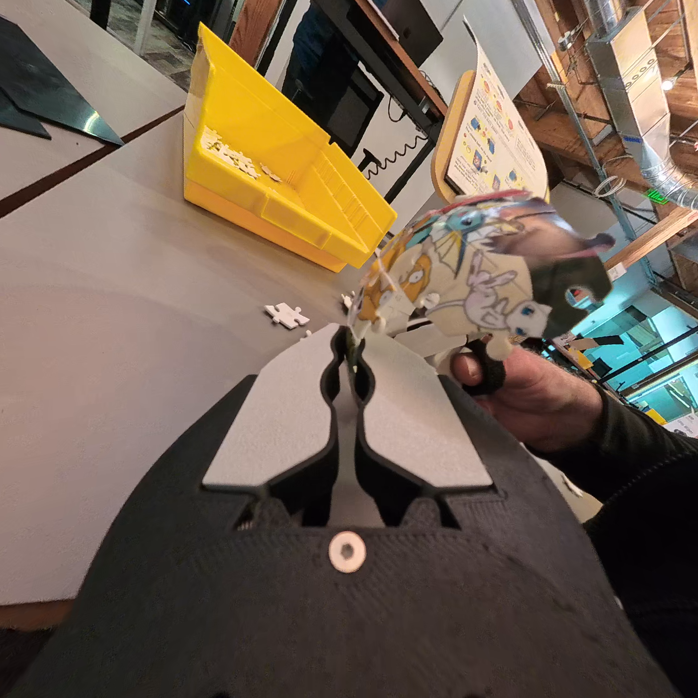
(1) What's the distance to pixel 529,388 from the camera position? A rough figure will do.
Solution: 22 cm
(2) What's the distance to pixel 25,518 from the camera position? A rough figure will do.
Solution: 9 cm
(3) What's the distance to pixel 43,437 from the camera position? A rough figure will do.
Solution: 10 cm
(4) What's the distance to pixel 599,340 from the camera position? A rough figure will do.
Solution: 359 cm
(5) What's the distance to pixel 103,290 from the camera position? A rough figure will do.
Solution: 16 cm
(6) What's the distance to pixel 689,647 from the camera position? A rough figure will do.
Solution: 14 cm
